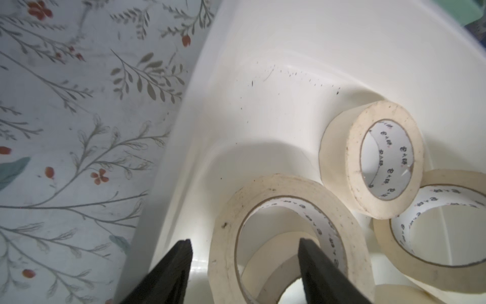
Which way is the tape roll at (345, 159) from the gripper, left or right? Answer: Right.
Depth of the tape roll at (345, 159) from the viewer? In millimetres, please. Answer: Roughly 165 millimetres.
